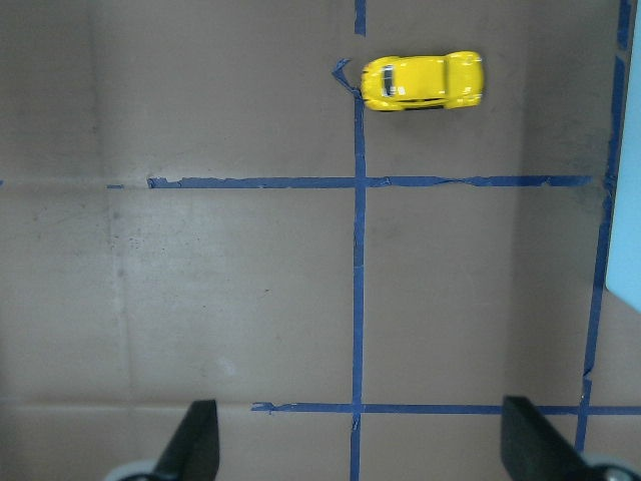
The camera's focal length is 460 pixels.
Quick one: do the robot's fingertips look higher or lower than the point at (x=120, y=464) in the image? higher
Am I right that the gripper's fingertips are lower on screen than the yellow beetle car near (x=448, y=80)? yes
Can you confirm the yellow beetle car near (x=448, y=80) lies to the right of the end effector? yes
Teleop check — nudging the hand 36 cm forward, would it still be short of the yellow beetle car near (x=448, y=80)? no
